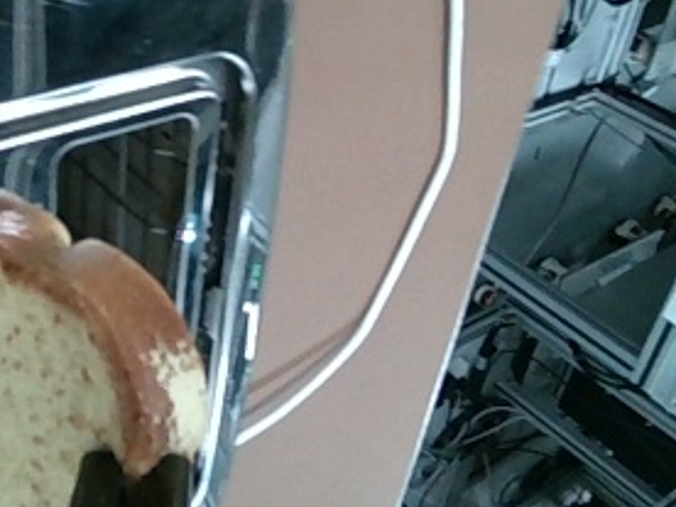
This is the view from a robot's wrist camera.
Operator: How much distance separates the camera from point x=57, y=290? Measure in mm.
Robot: Approx. 151 millimeters.
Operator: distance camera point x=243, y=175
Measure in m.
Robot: Approx. 0.234 meters.
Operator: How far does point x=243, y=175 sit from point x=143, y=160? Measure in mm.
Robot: Approx. 25 millimeters.
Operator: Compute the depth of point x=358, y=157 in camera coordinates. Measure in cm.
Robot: Approx. 58.4 centimeters.
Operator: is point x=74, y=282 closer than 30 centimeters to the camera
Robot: Yes.
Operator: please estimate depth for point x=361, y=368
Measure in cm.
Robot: Approx. 73.4 centimeters.
